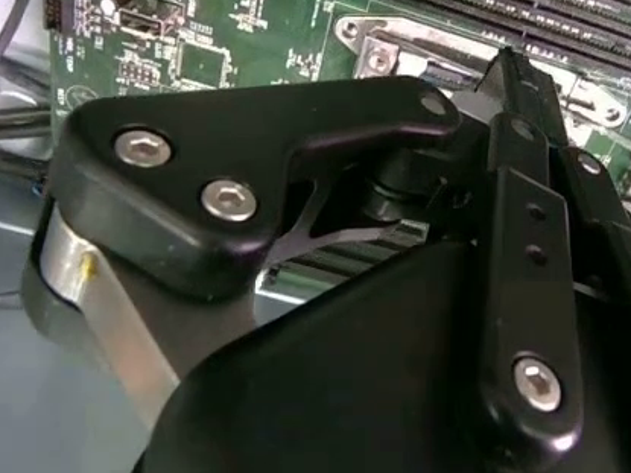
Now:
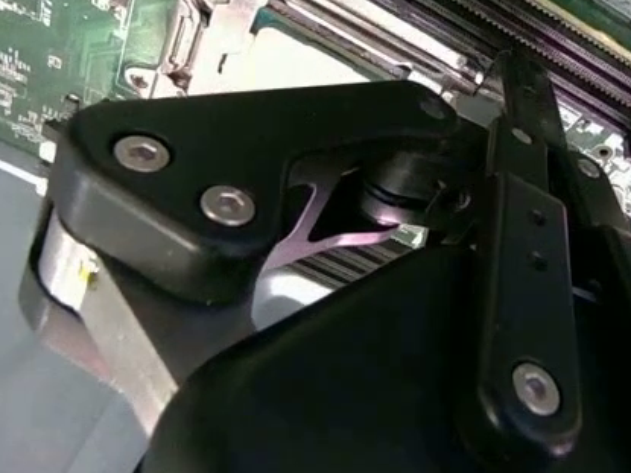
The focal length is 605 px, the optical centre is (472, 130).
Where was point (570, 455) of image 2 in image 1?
on the gripper
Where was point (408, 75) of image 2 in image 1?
hidden
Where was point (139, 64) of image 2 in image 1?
hidden
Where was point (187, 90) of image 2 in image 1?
hidden
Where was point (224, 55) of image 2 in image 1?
hidden
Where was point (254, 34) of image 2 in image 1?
hidden
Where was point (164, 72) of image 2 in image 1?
hidden
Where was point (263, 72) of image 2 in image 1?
hidden
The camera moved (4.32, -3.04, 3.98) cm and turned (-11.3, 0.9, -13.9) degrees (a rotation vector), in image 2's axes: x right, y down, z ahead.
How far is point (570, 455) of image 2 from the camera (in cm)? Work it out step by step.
Same point in image 1: it moves with the camera, so can't triangulate
Depth by eye ≈ 6.7 cm
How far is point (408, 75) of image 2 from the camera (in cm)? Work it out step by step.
Same point in image 1: hidden, so can't triangulate
Depth by eye ≈ 16.2 cm
